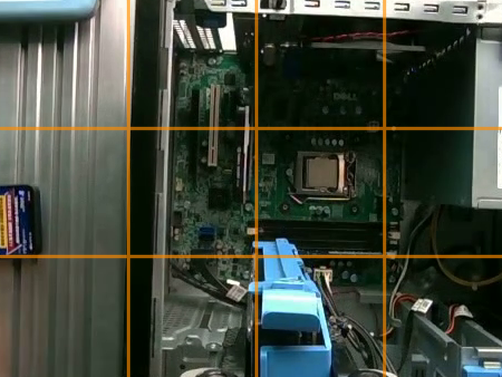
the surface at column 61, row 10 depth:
44.9cm
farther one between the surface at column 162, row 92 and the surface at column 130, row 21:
the surface at column 130, row 21
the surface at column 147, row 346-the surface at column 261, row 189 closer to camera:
the surface at column 147, row 346
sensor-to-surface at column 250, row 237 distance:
46.9cm
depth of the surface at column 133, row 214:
31.8cm
